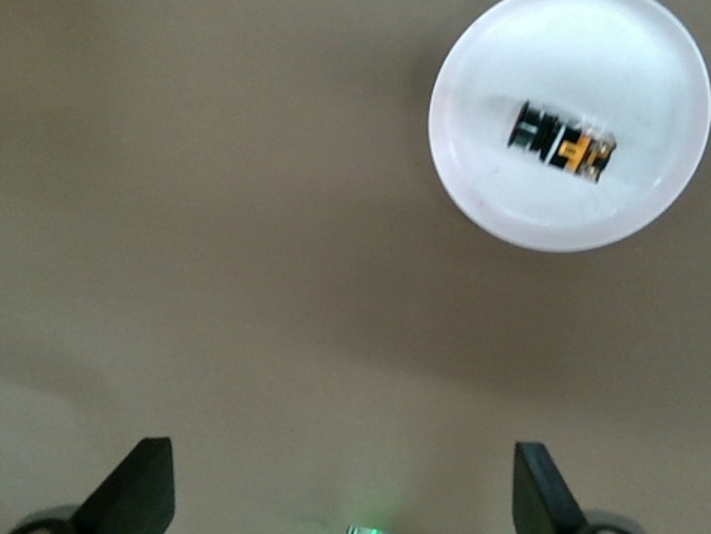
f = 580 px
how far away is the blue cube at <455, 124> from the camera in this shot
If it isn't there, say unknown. unknown
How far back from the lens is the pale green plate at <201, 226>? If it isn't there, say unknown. unknown
Estimate the true distance between pixel <630, 285> and pixel <394, 263>. Roughly 18.6 cm in a straight line.
Is a plate in the frame? yes
